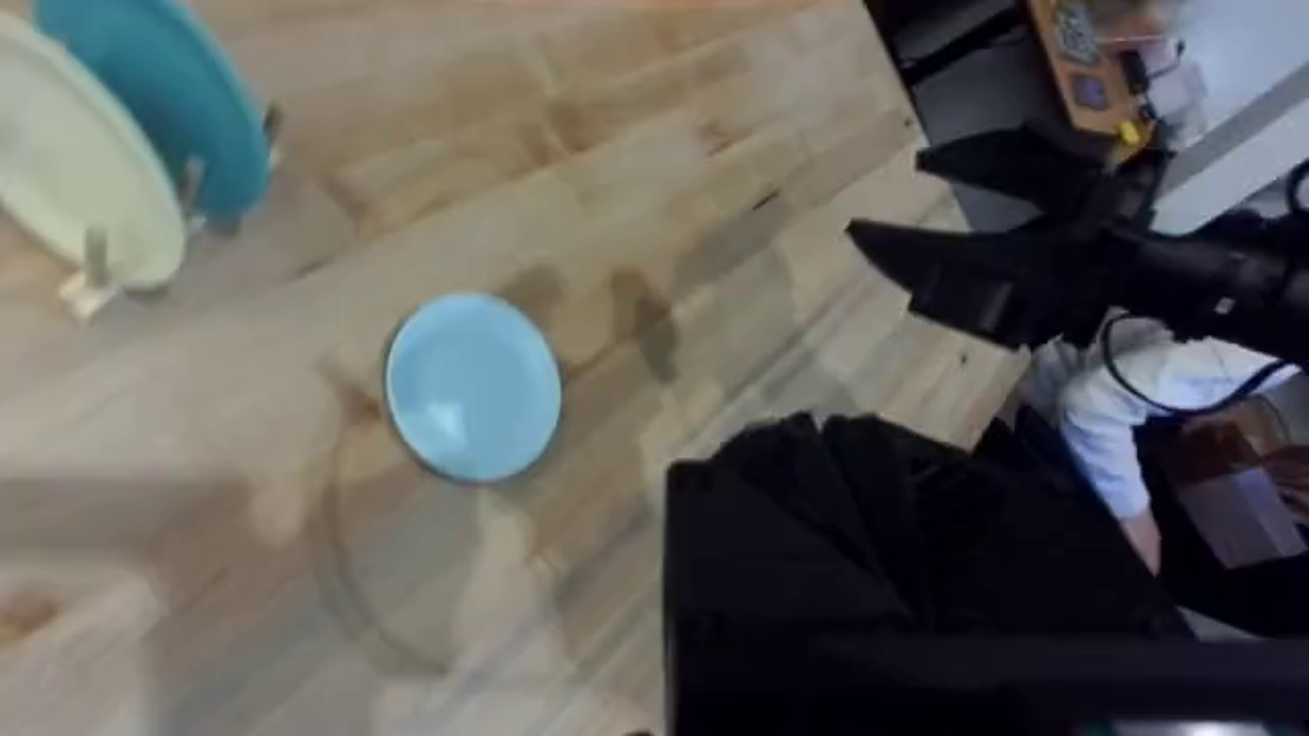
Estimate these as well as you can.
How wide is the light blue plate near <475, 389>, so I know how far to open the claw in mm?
around 113 millimeters
